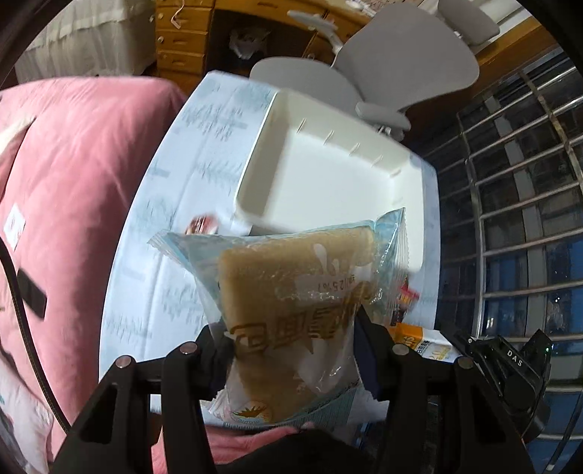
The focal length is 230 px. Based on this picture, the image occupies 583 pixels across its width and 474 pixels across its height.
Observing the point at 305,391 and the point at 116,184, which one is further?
the point at 116,184

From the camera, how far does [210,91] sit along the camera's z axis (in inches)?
16.18

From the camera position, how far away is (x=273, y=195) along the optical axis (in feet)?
1.225

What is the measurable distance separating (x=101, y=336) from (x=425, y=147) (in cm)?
127.0

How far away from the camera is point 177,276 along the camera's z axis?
322mm

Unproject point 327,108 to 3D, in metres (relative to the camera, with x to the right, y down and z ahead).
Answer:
(0.062, -0.223, 0.359)

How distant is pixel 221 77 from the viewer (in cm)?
42.9

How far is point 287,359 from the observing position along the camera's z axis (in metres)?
0.096

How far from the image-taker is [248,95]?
0.438 m

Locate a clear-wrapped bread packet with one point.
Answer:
[293, 285]

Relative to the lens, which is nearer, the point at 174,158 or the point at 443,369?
the point at 443,369

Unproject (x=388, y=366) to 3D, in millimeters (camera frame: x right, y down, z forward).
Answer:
(35, 46, 69)

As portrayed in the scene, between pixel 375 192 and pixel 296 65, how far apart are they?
0.716 metres

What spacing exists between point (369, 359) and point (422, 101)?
32.73 inches

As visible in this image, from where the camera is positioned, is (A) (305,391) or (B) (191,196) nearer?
(A) (305,391)

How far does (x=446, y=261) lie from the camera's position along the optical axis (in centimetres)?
65.2

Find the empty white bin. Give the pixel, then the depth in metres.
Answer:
(331, 179), 0.421 metres

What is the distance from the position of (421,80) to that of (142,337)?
1.004 m

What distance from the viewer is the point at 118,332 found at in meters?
0.268
